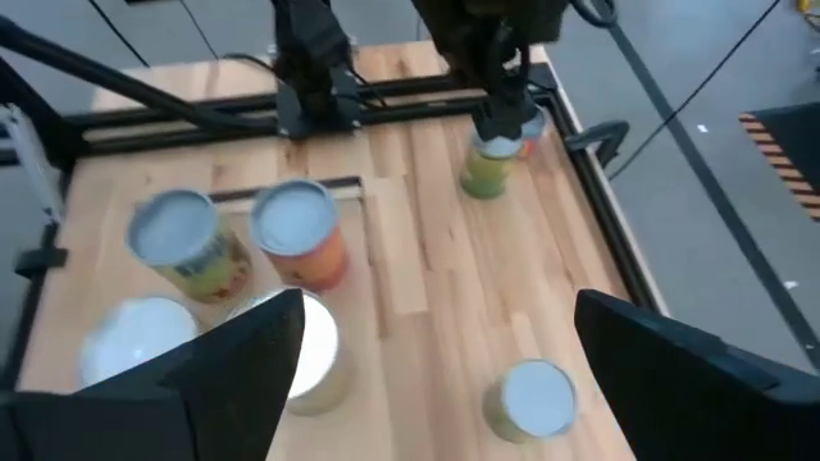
Q1. Along the tool's pointing axis, how far past the tip is the smaller can at (531, 409)?
A: 19.5 centimetres
B: 29.3 centimetres
C: 44.1 centimetres
D: 66.4 centimetres
A1. A

Q2. Which way is the smaller can at (531, 409), left or right of the gripper jaws?
A: left
B: right
A2. B

